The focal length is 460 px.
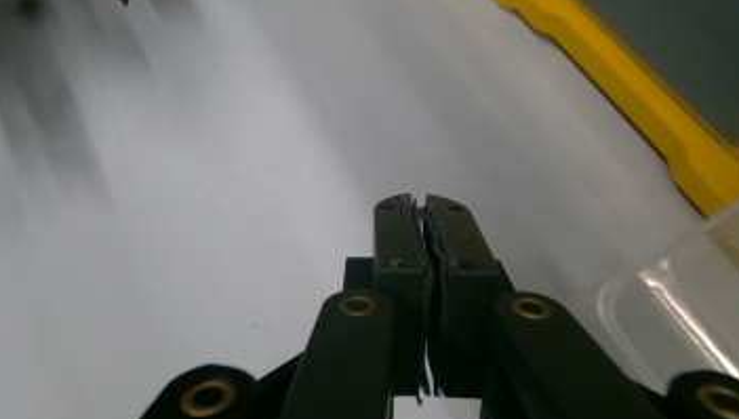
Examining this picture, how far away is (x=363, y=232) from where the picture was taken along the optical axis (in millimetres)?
206

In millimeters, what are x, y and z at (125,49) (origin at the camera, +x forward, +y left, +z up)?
(253, 136, 90)

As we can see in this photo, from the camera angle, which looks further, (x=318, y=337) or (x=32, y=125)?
(x=32, y=125)

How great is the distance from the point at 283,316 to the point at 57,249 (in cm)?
11.7

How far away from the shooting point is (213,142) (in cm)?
22.8

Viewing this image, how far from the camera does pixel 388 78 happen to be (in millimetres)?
230

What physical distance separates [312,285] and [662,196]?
6.20 inches

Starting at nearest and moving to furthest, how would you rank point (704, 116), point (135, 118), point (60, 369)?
point (704, 116) → point (60, 369) → point (135, 118)

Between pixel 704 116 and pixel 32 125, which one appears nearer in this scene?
pixel 704 116

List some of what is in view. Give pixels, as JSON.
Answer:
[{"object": "clear drawer", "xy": [710, 297]}]

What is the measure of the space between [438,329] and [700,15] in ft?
0.508

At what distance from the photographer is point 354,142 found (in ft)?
0.723

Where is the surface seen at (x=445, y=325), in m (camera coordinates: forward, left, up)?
(0.077, -0.013, -0.019)

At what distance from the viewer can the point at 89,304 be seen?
20.8cm

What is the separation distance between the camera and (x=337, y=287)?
199mm

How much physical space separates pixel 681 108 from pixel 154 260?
237 millimetres

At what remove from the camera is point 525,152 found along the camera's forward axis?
0.691 feet

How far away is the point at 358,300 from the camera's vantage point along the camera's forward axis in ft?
0.238
